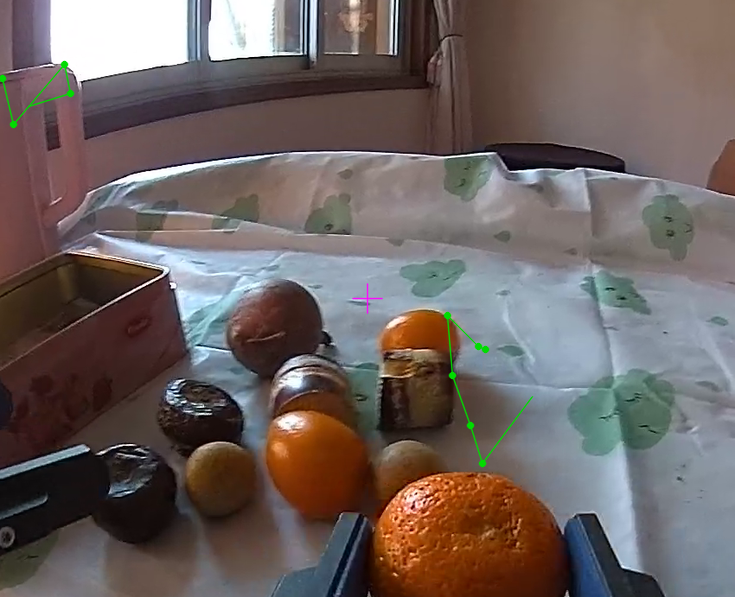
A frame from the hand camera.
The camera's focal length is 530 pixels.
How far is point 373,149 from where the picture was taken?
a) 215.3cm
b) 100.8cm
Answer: a
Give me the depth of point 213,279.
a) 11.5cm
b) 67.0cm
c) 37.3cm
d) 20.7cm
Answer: c
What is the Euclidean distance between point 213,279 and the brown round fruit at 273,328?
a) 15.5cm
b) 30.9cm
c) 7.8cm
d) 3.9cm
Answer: a
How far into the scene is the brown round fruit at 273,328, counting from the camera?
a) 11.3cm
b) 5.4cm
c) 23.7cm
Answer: c
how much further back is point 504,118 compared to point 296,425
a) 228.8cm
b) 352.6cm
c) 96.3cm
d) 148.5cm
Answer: a
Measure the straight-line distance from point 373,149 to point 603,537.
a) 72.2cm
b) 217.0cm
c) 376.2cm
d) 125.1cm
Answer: b
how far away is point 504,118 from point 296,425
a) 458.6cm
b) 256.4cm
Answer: b
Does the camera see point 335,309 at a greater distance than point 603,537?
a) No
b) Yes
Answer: b
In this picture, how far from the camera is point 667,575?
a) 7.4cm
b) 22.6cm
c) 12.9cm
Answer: c
